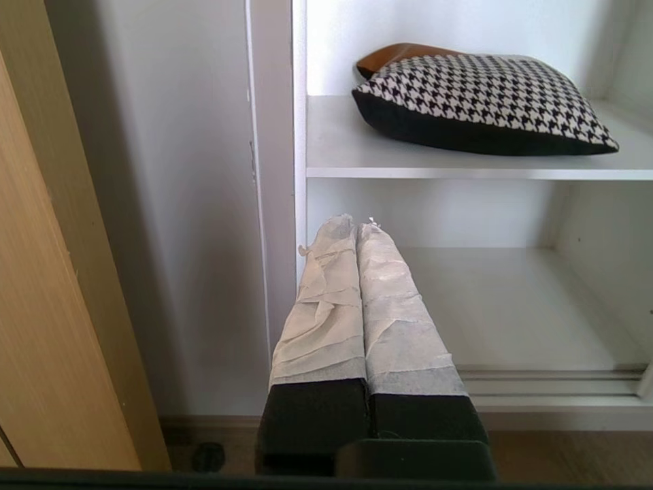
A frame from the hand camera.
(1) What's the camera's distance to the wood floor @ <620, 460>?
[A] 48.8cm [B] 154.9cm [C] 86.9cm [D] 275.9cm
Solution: C
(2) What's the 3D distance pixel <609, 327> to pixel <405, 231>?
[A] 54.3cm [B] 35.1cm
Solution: A
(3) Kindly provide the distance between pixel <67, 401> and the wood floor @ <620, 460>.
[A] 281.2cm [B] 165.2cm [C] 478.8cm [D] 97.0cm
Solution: D
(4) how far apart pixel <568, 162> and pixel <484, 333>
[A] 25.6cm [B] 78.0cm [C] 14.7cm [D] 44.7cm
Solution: D
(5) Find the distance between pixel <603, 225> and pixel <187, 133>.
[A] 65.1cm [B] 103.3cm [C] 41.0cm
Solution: B
